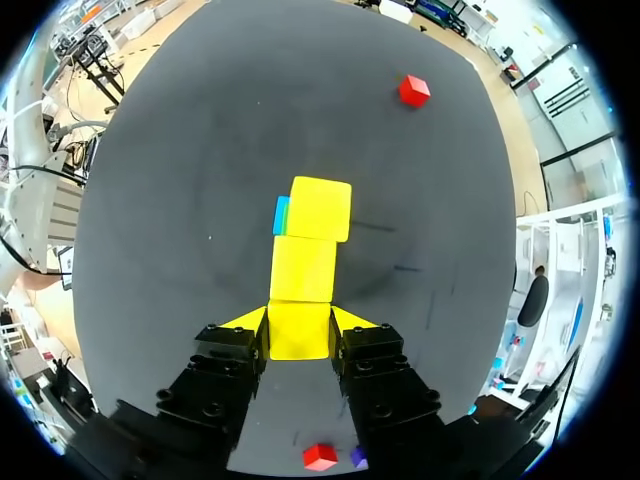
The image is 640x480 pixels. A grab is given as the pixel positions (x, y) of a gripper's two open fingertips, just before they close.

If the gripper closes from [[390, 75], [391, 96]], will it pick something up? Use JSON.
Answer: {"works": false, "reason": "misses"}

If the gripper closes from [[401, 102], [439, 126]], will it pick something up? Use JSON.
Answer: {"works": false, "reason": "misses"}

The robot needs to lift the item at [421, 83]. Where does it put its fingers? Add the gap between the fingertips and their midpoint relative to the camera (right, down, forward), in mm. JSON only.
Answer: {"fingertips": [[391, 83], [429, 104]], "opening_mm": 62, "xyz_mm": [142, -188, 213]}

